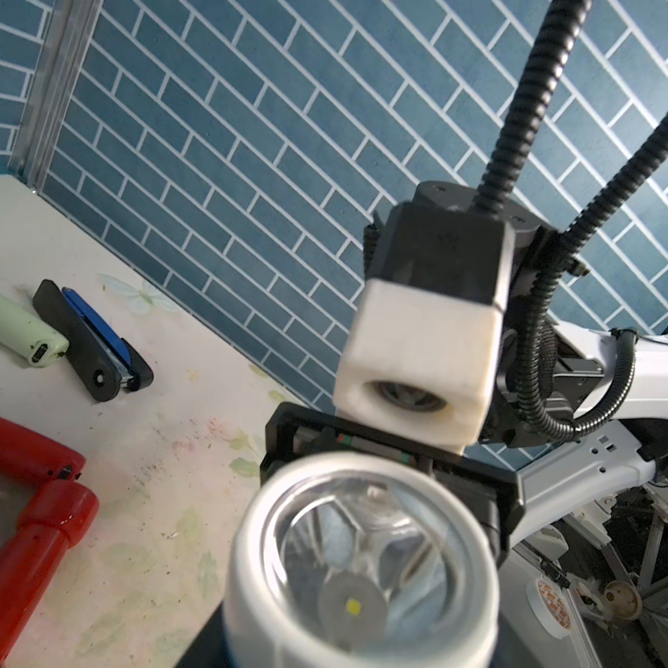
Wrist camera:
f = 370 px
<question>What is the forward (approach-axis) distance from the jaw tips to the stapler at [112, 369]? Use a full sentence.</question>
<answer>The forward offset of the stapler at [112, 369] from the gripper's fingertips along the approach axis is 286mm.</answer>
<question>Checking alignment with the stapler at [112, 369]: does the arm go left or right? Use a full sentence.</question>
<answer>To center on the stapler at [112, 369], the arm must translate left.</answer>
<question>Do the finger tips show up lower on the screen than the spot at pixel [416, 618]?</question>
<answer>No.</answer>
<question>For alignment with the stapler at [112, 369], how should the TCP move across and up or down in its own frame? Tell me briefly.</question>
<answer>Move 256mm to the left and 101mm down.</answer>
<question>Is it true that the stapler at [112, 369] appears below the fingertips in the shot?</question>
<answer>No.</answer>
